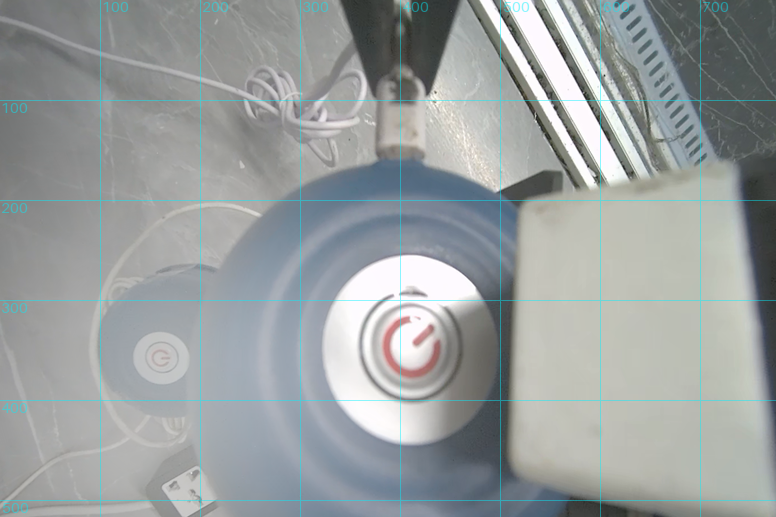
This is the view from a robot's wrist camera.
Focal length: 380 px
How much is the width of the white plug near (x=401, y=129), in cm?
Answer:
About 1.1 cm
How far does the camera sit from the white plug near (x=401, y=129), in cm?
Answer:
About 8.1 cm
